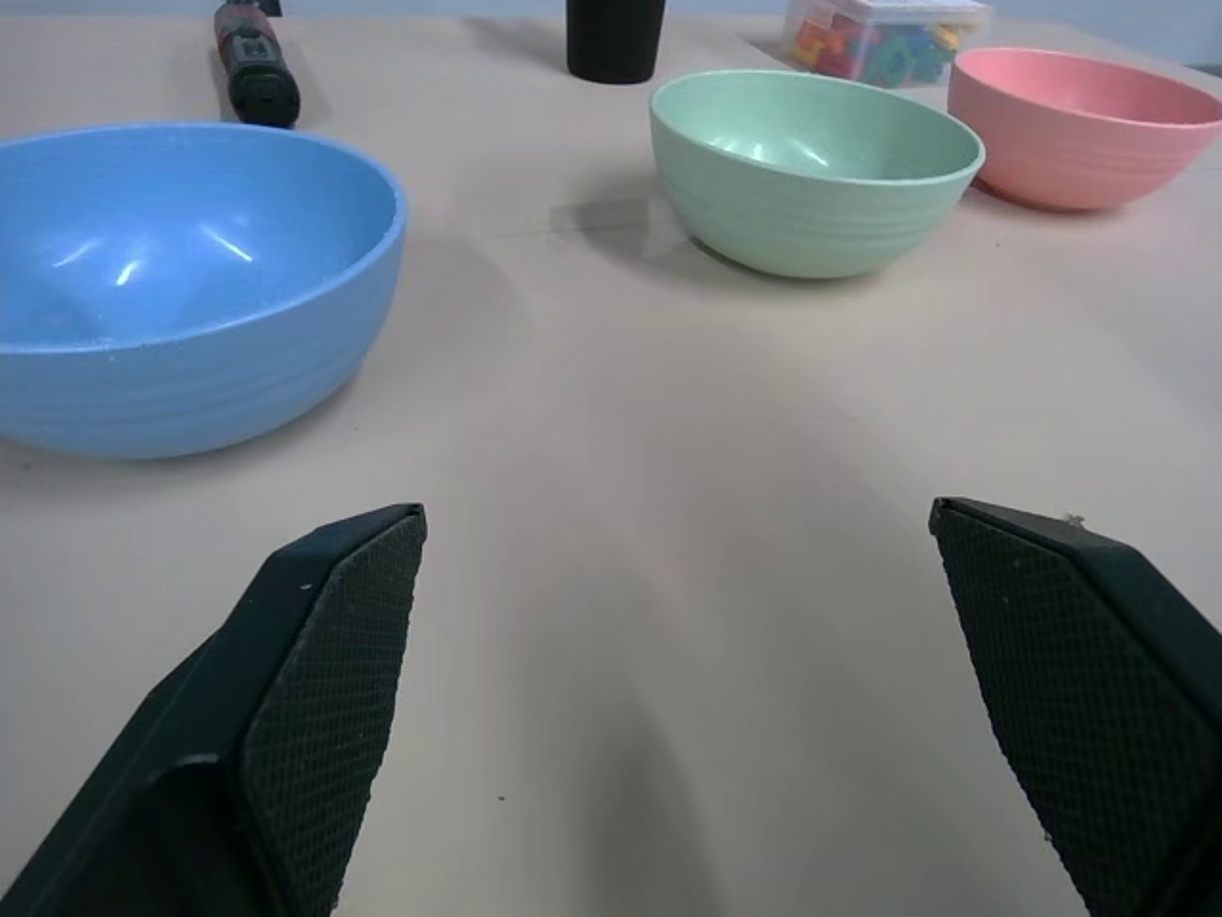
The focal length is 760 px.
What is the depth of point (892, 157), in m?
0.338
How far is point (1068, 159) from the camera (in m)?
0.354
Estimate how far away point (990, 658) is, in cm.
8.7
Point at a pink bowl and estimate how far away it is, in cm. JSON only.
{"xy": [1079, 132], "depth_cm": 34.1}
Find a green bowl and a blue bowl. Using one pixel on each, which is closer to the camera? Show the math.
Green bowl: at (860, 157), depth ≈ 34.8 cm
Blue bowl: at (201, 272), depth ≈ 26.4 cm
Comparison: 26.4 < 34.8
Closer to the camera: blue bowl
